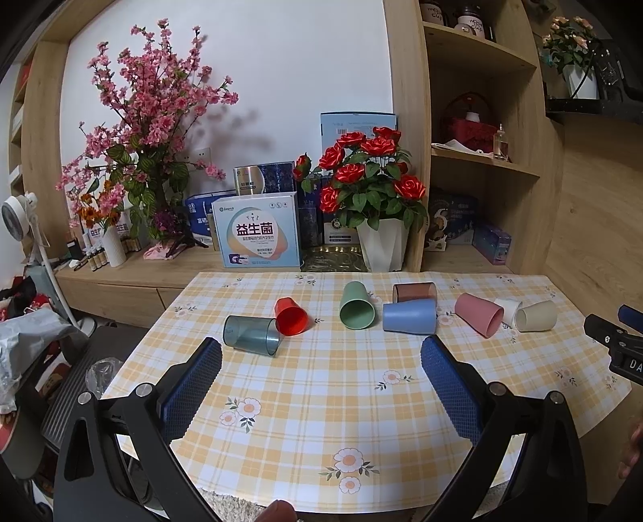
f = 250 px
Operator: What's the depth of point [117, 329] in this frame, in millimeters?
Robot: 748 mm
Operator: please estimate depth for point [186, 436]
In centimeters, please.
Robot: 27.0 cm
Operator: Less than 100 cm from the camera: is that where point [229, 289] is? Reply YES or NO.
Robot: YES
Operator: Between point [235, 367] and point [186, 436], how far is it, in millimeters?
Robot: 165 mm
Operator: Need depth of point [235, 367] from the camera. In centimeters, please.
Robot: 40.8 cm
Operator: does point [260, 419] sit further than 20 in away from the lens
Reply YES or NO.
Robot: NO
